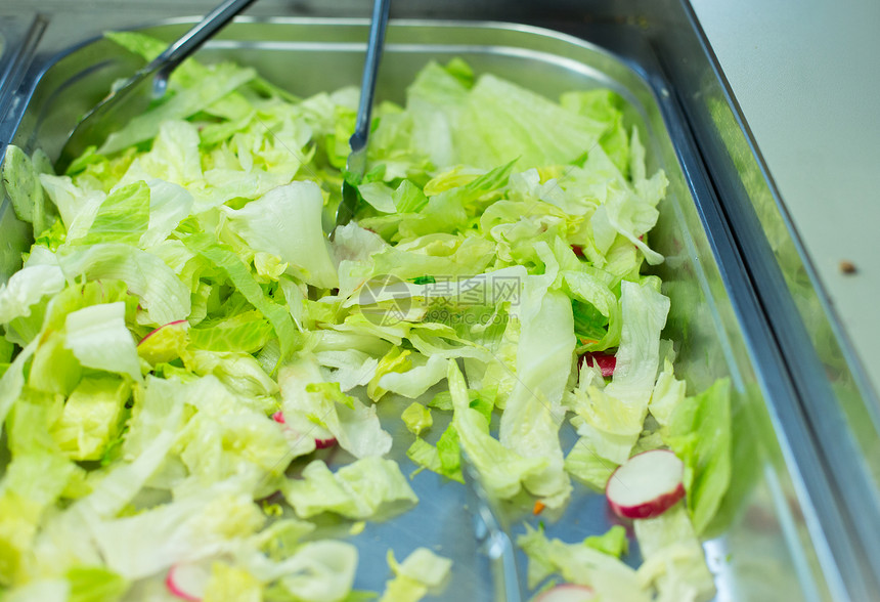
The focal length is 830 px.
**Ignore everything else; how wide is the sliced radish seen at [646, 484]? A rough figure will do. Tell me briefly.**
Close to 3 cm.

**Camera distance of the pale green lettuce leaf seen at [540, 387]? A rough figure will do. Tell me briefly.**
Depth: 35 cm.

**What's the overall length of the chopped lettuce seen at [351, 489]? A rough figure will do. Answer in a sentence.**
That's around 5 cm.

**Distance from the pale green lettuce leaf seen at [540, 387] to the green lettuce leaf seen at [703, 448]? A rough figure will do. Answer in a sentence.**
They're about 7 cm apart.

